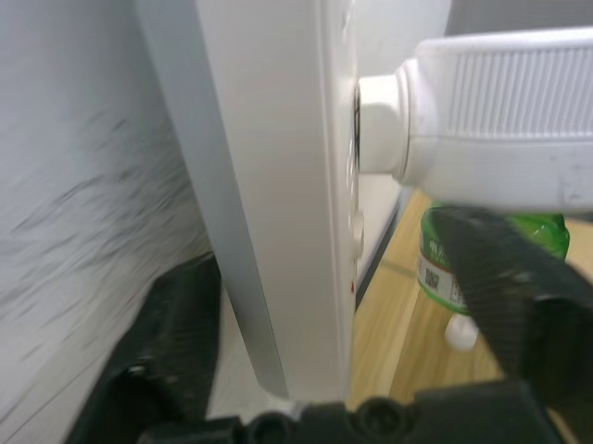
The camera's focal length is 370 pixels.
From where the picture was taken, the point at [338, 309] is about 8.5 cm away.
From where the picture was taken, the heater seen at [500, 129] is about 7.7 cm away.
From where the picture was taken, the point at [211, 238] is about 7.4 cm away.
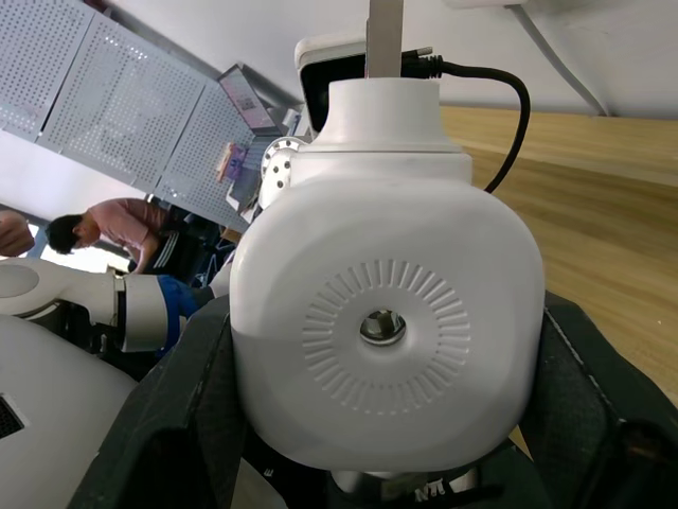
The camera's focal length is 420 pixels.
From where the picture was taken, the point at [316, 191] is about 7.1 cm away.
From where the picture was taken, the point at [352, 422] is about 7.7 cm away.
From where the picture was taken, the point at [191, 50] is about 120.7 cm away.
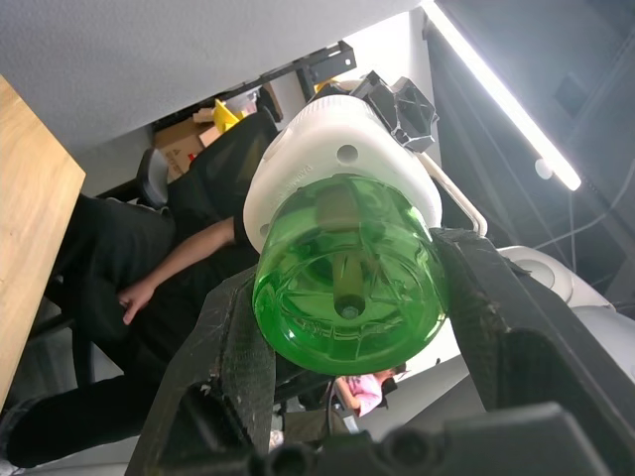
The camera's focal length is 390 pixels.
From where the picture was taken, the green liquid bottle seen at [347, 288] is about 8.3 cm away.
From where the picture was taken, the point at [247, 23] is about 70.1 cm away.
From where the picture was taken, the point at [334, 355] is about 8.8 cm away.
